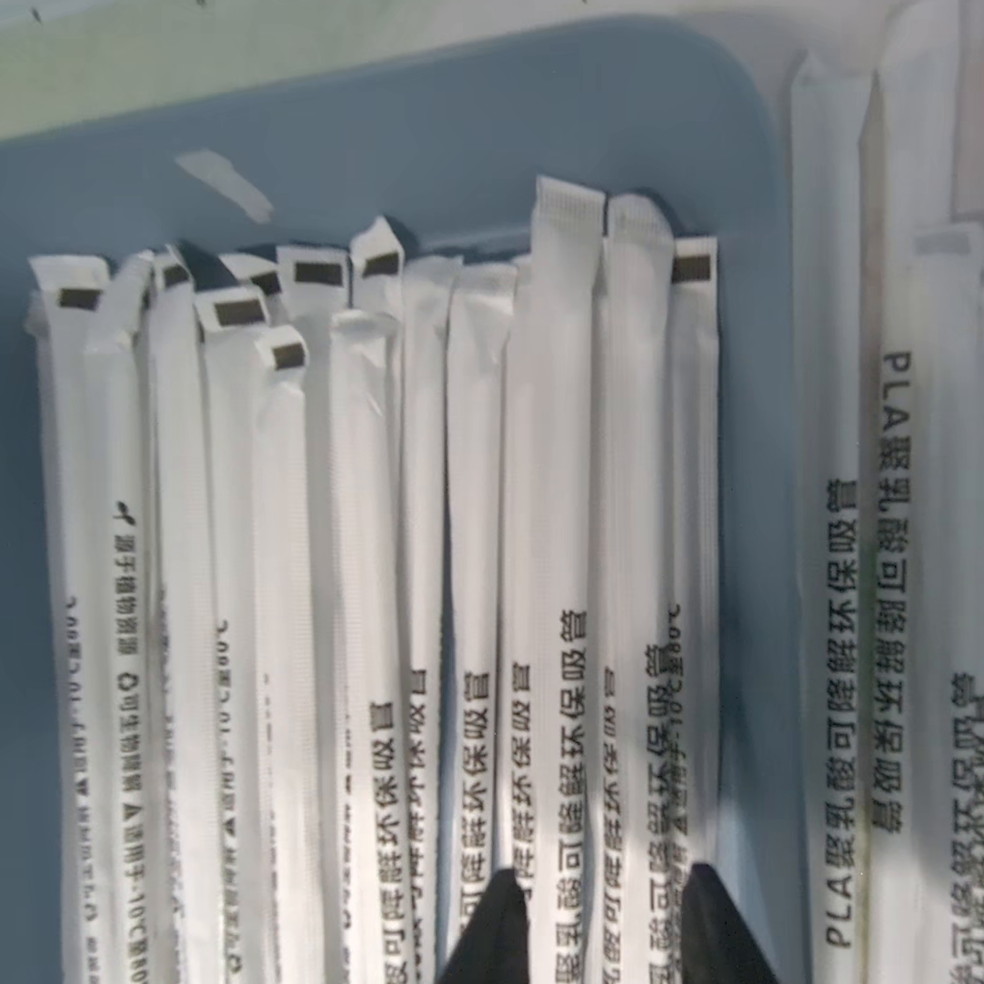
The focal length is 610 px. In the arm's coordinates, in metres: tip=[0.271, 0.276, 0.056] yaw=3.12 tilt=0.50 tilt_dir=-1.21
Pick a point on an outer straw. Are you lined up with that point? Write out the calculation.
Outer straw: pixel (830, 102)
Going straight down, the gripper lands at: (616, 794)
Error right in the image ≈ 0.042 m
Error up in the image ≈ 0.135 m
Image right, in the arm's axes = (cos(yaw), sin(yaw)) = (cos(3.12), sin(3.12)) = (-1.000, 0.022)
Image up, in the arm's axes = (-sin(yaw), cos(yaw)) = (-0.022, -1.000)
Move = error right · image right + error up · image up = 0.042 · (-1.000, 0.022) + 0.135 · (-0.022, -1.000) = (-0.045, -0.134) m
Goal = tip + move = (0.271, 0.276) + (-0.045, -0.134) = (0.226, 0.142) m
Length of the move = √((-0.045)² + (-0.134)²) = 0.141 m
Lined up (within 0.02 m)? 0.141 ≥ 0.02, so no
